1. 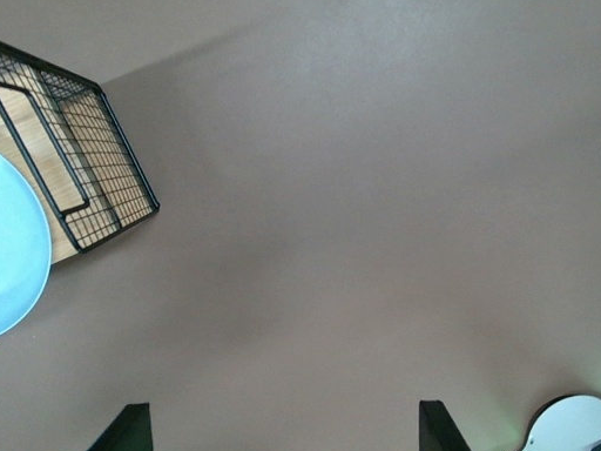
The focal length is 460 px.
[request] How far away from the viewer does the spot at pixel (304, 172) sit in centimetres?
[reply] That's 56.3 centimeters.
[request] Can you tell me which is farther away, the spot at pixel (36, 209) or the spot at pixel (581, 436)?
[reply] The spot at pixel (581, 436) is the more distant one.
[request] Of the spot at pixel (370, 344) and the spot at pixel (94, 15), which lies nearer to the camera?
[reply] The spot at pixel (94, 15), I think.
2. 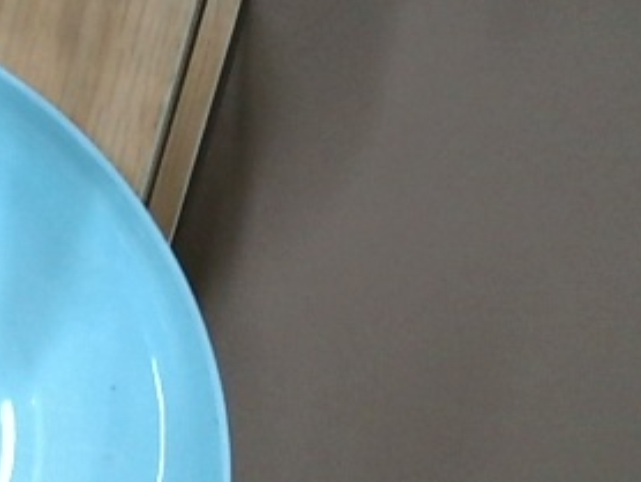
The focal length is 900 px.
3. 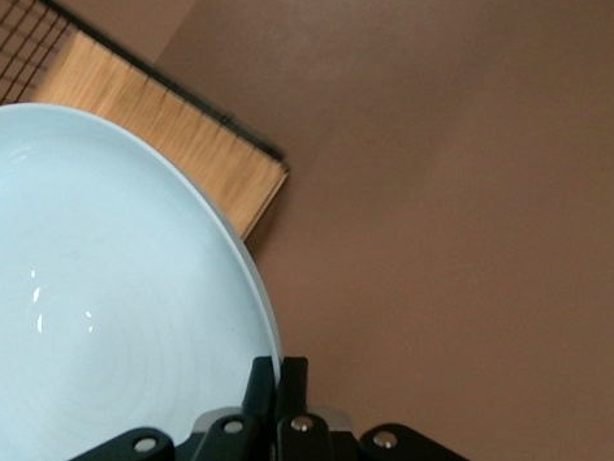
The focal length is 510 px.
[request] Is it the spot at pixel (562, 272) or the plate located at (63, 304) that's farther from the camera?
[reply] The spot at pixel (562, 272) is further away.
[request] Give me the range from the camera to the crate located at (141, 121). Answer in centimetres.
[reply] I'd estimate 29.9 centimeters.
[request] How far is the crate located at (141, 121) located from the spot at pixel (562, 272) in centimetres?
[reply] Somewhere around 40.4 centimeters.
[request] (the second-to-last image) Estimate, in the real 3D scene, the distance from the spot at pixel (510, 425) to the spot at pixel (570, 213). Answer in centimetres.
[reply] Close to 8.5 centimeters.
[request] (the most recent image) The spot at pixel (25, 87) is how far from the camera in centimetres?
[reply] Maybe 44.4 centimeters.
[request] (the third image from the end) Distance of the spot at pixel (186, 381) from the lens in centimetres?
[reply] It's 59.9 centimeters away.
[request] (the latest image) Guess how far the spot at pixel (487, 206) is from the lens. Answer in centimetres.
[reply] Somewhere near 47.2 centimeters.
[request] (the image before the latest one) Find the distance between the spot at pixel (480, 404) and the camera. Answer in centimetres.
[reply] Around 36.0 centimeters.
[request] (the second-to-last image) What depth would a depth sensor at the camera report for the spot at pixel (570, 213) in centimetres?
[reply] It's roughly 34.7 centimeters from the lens.
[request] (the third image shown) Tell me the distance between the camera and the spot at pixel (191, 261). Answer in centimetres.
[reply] Maybe 16.2 centimeters.
